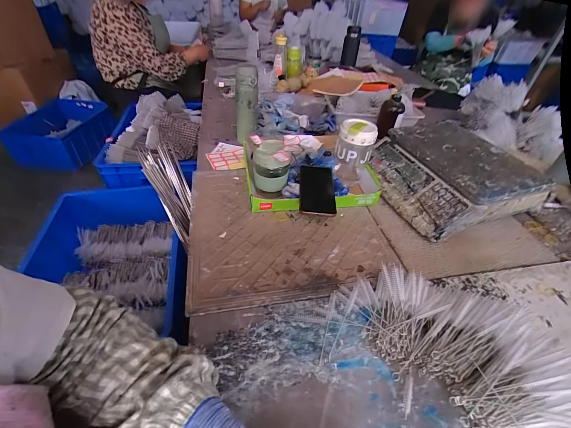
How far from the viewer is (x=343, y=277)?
52.2 centimetres

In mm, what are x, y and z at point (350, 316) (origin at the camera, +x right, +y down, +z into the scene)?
(105, 164, 460)

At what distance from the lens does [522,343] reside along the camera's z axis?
1.202ft

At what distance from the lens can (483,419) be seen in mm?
344

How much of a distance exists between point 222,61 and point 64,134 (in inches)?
47.26

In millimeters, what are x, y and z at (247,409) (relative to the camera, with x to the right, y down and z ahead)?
(-47, 245, 360)

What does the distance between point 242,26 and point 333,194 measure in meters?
1.40

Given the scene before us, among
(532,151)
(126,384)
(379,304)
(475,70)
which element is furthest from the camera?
(475,70)

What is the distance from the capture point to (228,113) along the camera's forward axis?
1083 millimetres

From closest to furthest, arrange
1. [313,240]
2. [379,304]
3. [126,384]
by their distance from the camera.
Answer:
[126,384] < [379,304] < [313,240]

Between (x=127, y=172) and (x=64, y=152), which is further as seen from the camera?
(x=64, y=152)

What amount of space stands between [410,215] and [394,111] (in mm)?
423

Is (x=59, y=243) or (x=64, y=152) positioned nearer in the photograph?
(x=59, y=243)

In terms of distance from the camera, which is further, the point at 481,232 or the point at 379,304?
the point at 481,232

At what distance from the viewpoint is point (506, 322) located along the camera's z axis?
0.39m

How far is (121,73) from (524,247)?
5.226ft

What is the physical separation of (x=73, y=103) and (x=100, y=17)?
3.560 feet

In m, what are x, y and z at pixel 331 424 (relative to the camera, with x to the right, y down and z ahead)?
(0.056, 0.259, 0.353)

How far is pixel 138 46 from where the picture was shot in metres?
1.22

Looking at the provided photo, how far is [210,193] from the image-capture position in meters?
0.67

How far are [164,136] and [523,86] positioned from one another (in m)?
1.22

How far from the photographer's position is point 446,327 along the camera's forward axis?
1.362 feet

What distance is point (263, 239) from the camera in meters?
0.57
